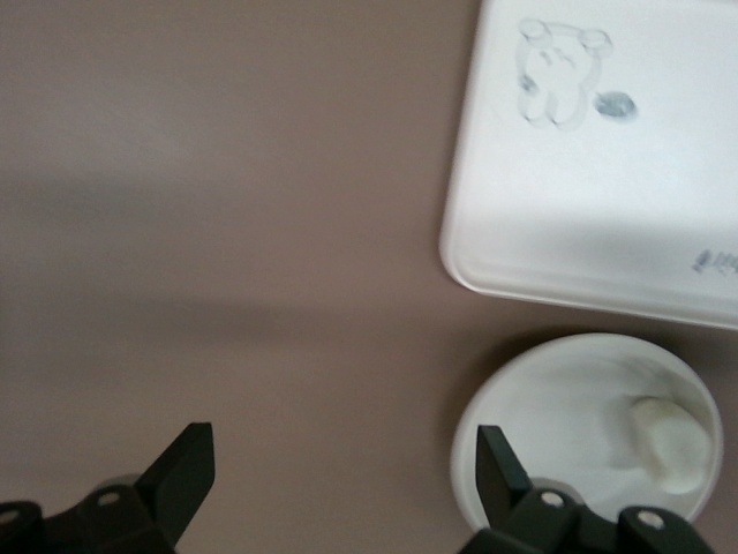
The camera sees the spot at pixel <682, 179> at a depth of 12 inches.
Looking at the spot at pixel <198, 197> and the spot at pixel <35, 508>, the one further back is the spot at pixel <198, 197>.
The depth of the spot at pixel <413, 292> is 13 inches.
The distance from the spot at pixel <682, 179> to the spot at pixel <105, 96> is 16 inches.
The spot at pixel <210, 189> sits 12 inches from the camera.
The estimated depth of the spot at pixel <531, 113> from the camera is 12 inches.
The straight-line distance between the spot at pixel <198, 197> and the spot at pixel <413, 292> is 7 inches.
